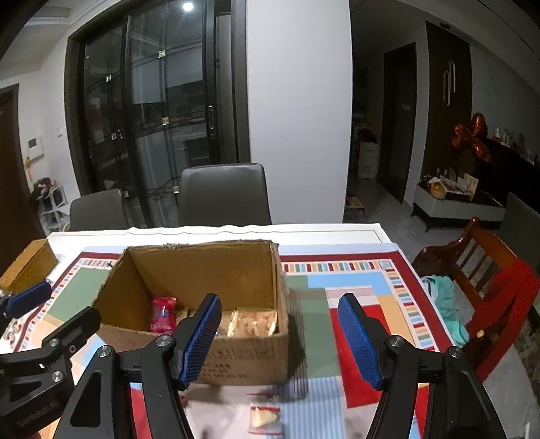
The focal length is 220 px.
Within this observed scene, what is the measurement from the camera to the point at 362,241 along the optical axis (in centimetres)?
53.9

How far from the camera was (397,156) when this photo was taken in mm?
2489

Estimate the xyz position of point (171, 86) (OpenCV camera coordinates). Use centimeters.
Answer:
(-64.2, -87.8, 115.1)

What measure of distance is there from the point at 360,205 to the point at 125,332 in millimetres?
1920

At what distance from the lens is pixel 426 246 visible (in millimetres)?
1651

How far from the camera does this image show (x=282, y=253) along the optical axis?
514 mm

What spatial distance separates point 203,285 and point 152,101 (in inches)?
56.96

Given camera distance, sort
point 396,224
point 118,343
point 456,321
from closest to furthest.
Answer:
point 118,343
point 456,321
point 396,224

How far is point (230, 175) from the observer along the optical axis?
2.824 ft

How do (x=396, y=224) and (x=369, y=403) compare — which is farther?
(x=396, y=224)

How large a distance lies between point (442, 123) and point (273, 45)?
73.73 inches

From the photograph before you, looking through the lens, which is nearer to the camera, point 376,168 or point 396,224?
point 396,224

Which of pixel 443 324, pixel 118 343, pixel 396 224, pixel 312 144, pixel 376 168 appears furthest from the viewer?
pixel 376 168

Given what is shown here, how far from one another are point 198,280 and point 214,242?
0.245 feet

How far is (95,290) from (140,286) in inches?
9.61

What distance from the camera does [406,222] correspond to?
204.1cm

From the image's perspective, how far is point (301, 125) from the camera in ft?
3.827

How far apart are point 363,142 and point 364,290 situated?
10.346 feet

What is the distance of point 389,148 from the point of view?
2765 mm

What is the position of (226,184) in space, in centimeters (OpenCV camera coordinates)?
(-17.3, -14.1, 86.4)

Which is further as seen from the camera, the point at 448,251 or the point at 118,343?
the point at 448,251

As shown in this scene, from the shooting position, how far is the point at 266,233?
0.596m

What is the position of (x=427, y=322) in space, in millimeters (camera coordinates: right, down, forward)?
(282, 181, 292)
